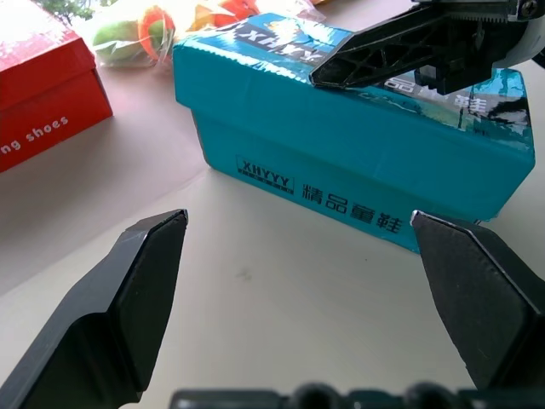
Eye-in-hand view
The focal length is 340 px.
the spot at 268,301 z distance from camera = 8.0 in
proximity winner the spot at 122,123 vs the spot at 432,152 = The spot at 432,152
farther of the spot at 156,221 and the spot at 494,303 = The spot at 156,221
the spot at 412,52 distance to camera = 6.2 in
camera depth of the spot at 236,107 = 8.0 in
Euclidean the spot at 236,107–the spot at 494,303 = 6.8 in
